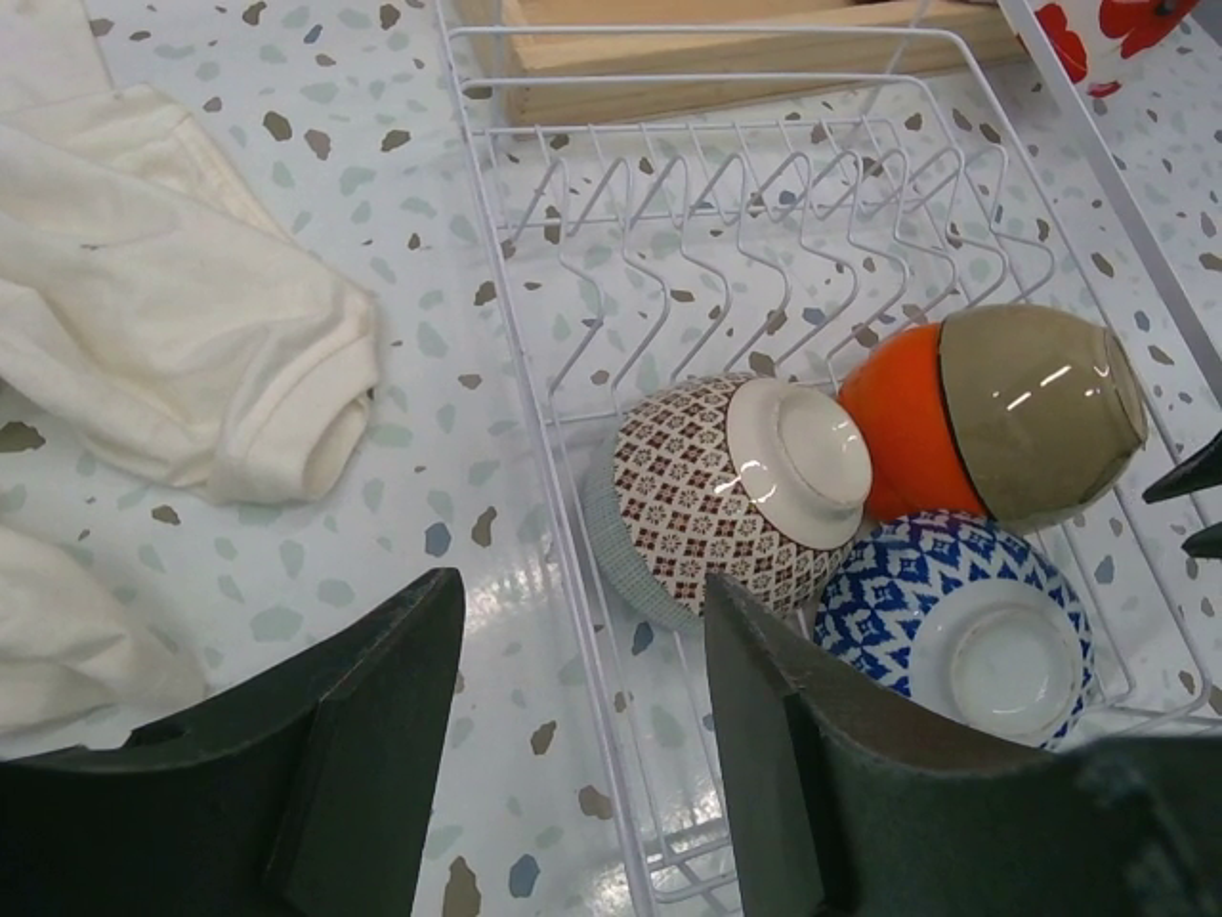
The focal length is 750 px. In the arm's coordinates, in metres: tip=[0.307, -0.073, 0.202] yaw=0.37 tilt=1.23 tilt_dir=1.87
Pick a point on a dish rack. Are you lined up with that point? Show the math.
Dish rack: at (774, 237)
Where the gripper would land if it went straight down: (517, 682)
Gap right in the image ~ 0.140 m
Gap up in the image ~ 0.258 m
Image right, in the arm's axes = (cos(yaw), sin(yaw)) = (cos(0.37), sin(0.37)) = (0.932, 0.362)
Image up, in the arm's axes = (-sin(yaw), cos(yaw)) = (-0.362, 0.932)
Move = gap right * image right + gap up * image up = 0.140 * (0.932, 0.362) + 0.258 * (-0.362, 0.932) = (0.037, 0.291) m
Target = tip + move = (0.307, -0.073) + (0.037, 0.291) = (0.344, 0.218) m
Distance to move = sqrt(0.037**2 + 0.291**2) = 0.293 m
Lined up (within 0.02 m)? 0.293 >= 0.02, so no
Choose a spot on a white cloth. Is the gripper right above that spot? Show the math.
White cloth: at (73, 650)
Where the gripper would land if it went straight down: (517, 682)
Gap right in the image ~ -0.157 m
Gap up in the image ~ 0.004 m
Image right, in the arm's axes = (cos(yaw), sin(yaw)) = (cos(0.37), sin(0.37)) = (0.932, 0.362)
Image up, in the arm's axes = (-sin(yaw), cos(yaw)) = (-0.362, 0.932)
Move = gap right * image right + gap up * image up = -0.157 * (0.932, 0.362) + 0.004 * (-0.362, 0.932) = (-0.148, -0.053) m
Target = tip + move = (0.307, -0.073) + (-0.148, -0.053) = (0.159, -0.126) m
Distance to move = sqrt((-0.148)**2 + (-0.053)**2) = 0.157 m
Lined up (within 0.02 m)? 0.157 >= 0.02, so no
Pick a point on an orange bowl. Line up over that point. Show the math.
Orange bowl: at (892, 402)
Where the gripper would land if it went straight down: (517, 682)
Gap right in the image ~ 0.163 m
Gap up in the image ~ 0.122 m
Image right, in the arm's axes = (cos(yaw), sin(yaw)) = (cos(0.37), sin(0.37)) = (0.932, 0.362)
Image up, in the arm's axes = (-sin(yaw), cos(yaw)) = (-0.362, 0.932)
Move = gap right * image right + gap up * image up = 0.163 * (0.932, 0.362) + 0.122 * (-0.362, 0.932) = (0.108, 0.173) m
Target = tip + move = (0.307, -0.073) + (0.108, 0.173) = (0.415, 0.100) m
Distance to move = sqrt(0.108**2 + 0.173**2) = 0.204 m
Lined up to begin with (within 0.02 m)? 0.204 >= 0.02, so no
